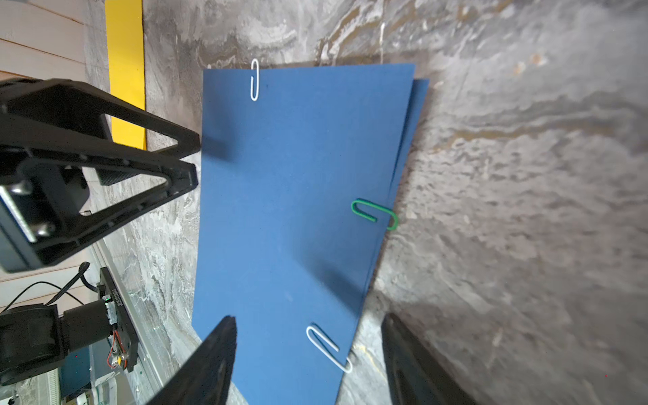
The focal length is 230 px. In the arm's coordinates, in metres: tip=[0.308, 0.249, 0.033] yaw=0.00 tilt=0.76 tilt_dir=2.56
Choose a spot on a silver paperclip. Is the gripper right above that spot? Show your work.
Silver paperclip: pixel (347, 369)
Where the gripper would land: (340, 306)
Offset right in the image ≈ 0.005 m
Offset up in the image ≈ -0.030 m
Image right, in the arm's axes = (cos(yaw), sin(yaw)) = (cos(0.00), sin(0.00)) = (1.000, 0.000)
Image up, in the arm's axes = (-sin(yaw), cos(yaw)) = (0.000, 1.000)
Move = offset right × image right + offset up × image up = 0.005 × (1.000, 0.000) + (-0.030) × (0.000, 1.000) = (0.005, -0.030) m
Goal = tip + move = (0.308, 0.249) + (0.005, -0.030) = (0.313, 0.219) m
Length of the move = √(0.005² + (-0.030)²) = 0.030 m
Lined up (within 0.02 m)? 0.030 ≥ 0.02, so no
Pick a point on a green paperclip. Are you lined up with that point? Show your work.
Green paperclip: pixel (365, 215)
Where the gripper would land: (340, 306)
Offset right in the image ≈ 0.013 m
Offset up in the image ≈ 0.044 m
Image right, in the arm's axes = (cos(yaw), sin(yaw)) = (cos(0.00), sin(0.00)) = (1.000, 0.000)
Image up, in the arm's axes = (-sin(yaw), cos(yaw)) = (0.000, 1.000)
Move = offset right × image right + offset up × image up = 0.013 × (1.000, 0.000) + 0.044 × (0.000, 1.000) = (0.013, 0.044) m
Goal = tip + move = (0.308, 0.249) + (0.013, 0.044) = (0.321, 0.293) m
Length of the move = √(0.013² + 0.044²) = 0.046 m
Lined up (within 0.02 m)? 0.046 ≥ 0.02, so no
